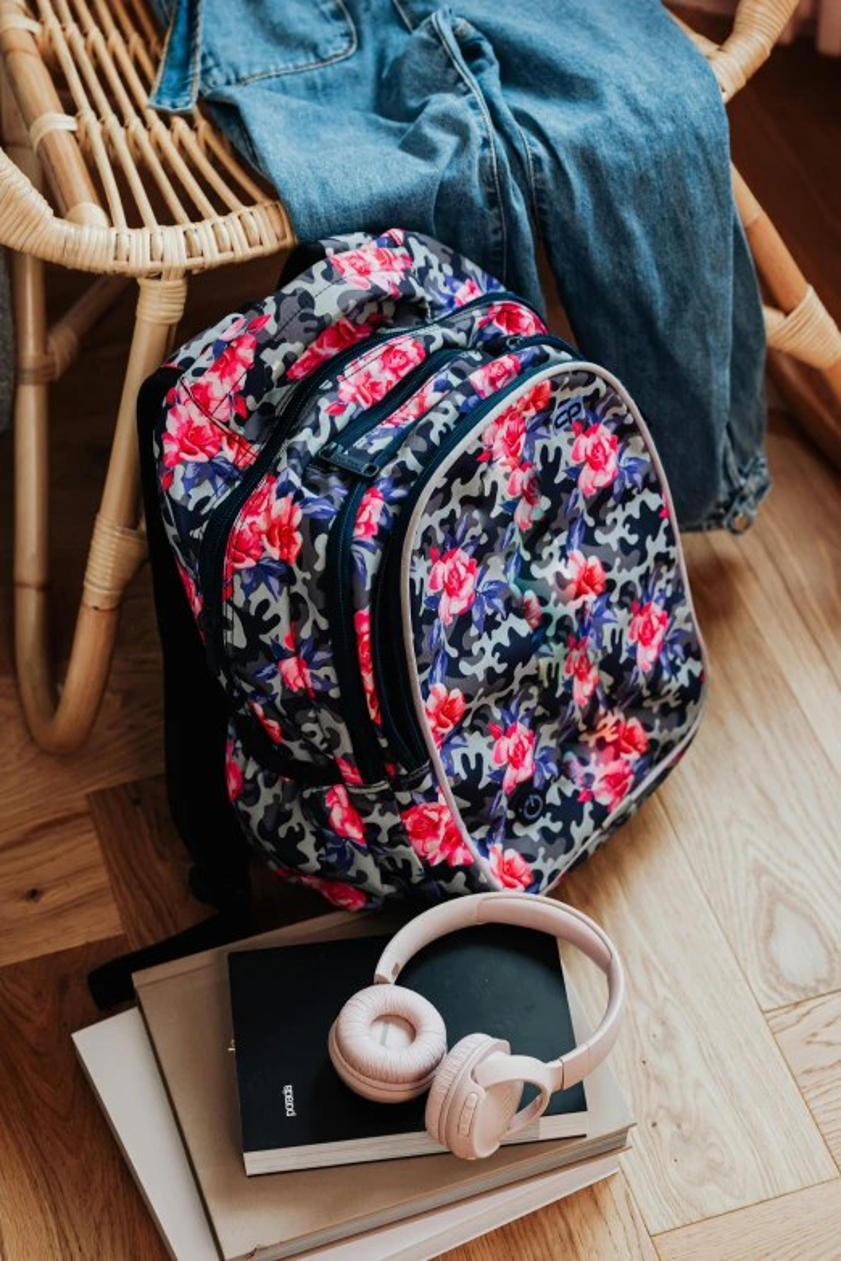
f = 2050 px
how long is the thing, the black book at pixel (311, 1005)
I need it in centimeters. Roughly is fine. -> 19
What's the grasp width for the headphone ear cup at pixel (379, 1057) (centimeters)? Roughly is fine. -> 6
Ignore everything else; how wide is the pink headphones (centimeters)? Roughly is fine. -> 16
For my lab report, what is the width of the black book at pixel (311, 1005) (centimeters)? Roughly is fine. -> 13
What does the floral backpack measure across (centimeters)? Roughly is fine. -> 28
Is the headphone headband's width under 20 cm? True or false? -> True.
